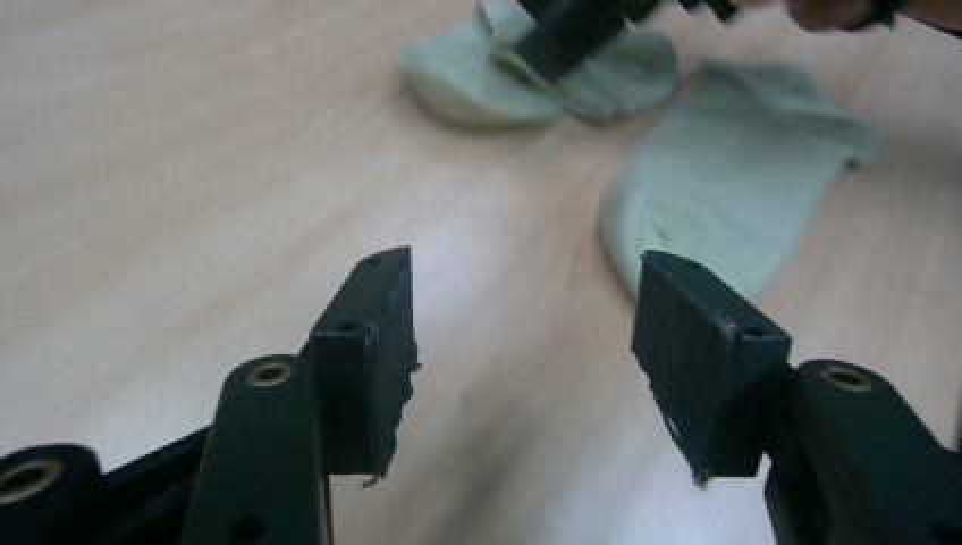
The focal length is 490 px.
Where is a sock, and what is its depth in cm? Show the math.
Location: (713, 198)
Opposite edges: (656, 129), (793, 245)
Size in the image = √((793 − 656)² + (245 − 129)²) = 180 px
Physical size ≈ 8.0 cm
Depth = focal length × physical size / size in the image = 490 × 8.0 / 180 = 21.8 cm
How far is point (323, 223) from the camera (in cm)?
18.1
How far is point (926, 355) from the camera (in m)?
0.18
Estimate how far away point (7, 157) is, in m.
0.18
